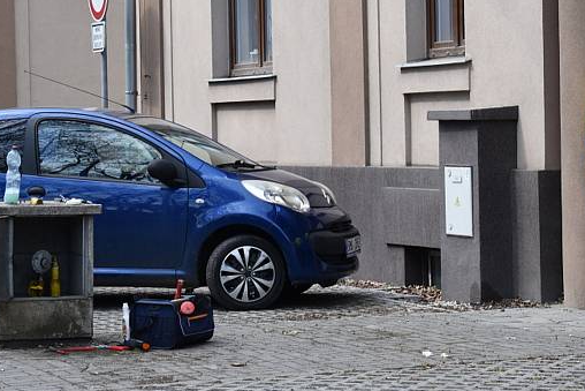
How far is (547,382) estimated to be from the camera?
8328mm

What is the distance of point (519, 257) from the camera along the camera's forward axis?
12.2 m

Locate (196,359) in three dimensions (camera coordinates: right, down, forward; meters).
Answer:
(-0.59, 1.01, 9.54)

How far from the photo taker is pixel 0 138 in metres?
12.8

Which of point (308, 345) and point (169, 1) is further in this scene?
point (169, 1)

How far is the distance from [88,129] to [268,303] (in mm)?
2057

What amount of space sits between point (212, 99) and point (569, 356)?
364 inches

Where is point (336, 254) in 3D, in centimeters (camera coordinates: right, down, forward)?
(36, 47, 1244)

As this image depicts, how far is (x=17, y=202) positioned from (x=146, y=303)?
1.15 metres

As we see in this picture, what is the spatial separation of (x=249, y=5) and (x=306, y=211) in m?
5.87

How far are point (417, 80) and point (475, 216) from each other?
2.27 meters

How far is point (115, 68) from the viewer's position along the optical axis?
26.7 meters

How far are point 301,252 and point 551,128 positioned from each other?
2.20m

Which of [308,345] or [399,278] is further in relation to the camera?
[399,278]

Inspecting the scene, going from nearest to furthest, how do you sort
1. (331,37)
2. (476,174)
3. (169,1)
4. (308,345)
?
(308,345) → (476,174) → (331,37) → (169,1)

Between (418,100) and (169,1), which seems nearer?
(418,100)

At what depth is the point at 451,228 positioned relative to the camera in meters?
12.5

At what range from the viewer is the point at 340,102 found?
1524cm

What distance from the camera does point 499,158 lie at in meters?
12.3

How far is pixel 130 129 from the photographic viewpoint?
12575 millimetres

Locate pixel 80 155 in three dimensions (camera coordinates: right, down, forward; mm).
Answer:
(-1734, -329, 12622)

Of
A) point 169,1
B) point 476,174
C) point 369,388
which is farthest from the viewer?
point 169,1

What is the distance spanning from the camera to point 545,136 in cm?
1211
